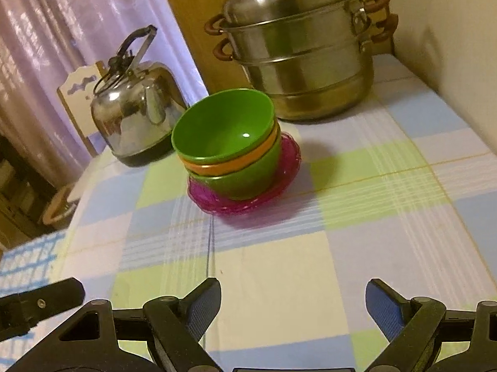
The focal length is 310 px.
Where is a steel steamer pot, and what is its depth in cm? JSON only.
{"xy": [295, 29], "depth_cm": 44.0}
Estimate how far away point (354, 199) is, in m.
0.431
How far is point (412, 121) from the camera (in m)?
0.512
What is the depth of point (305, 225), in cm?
42.5
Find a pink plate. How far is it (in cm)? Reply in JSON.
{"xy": [207, 201], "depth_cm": 45.2}
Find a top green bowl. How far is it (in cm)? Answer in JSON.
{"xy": [226, 124], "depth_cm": 46.9}
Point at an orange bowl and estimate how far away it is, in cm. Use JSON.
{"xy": [242, 161], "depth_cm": 38.5}
